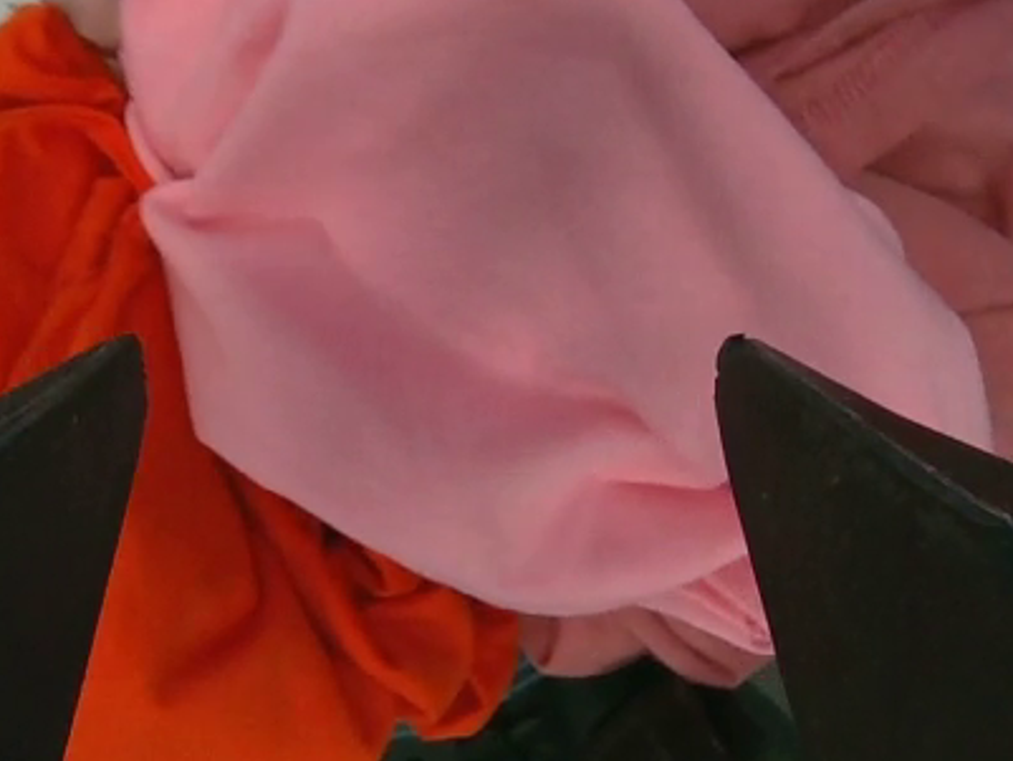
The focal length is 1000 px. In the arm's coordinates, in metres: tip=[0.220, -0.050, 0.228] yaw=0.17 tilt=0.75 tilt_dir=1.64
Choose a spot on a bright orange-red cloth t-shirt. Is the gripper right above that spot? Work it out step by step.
Bright orange-red cloth t-shirt: at (261, 653)
Spot straight below the gripper: (403, 287)
Offset right in the picture ≈ -0.034 m
Offset up in the picture ≈ -0.092 m
Picture right, in the arm's axes = (cos(yaw), sin(yaw)) = (cos(0.17), sin(0.17)) = (0.986, 0.169)
Picture up, in the arm's axes = (-sin(yaw), cos(yaw)) = (-0.169, 0.986)
Move = offset right × picture right + offset up × picture up = -0.034 × (0.986, 0.169) + (-0.092) × (-0.169, 0.986) = (-0.018, -0.096) m
New position = tip + move = (0.220, -0.050) + (-0.018, -0.096) = (0.202, -0.146) m
Length of the move = √((-0.018)² + (-0.096)²) = 0.098 m
Lined up (within 0.02 m)? 0.098 ≥ 0.02, so no
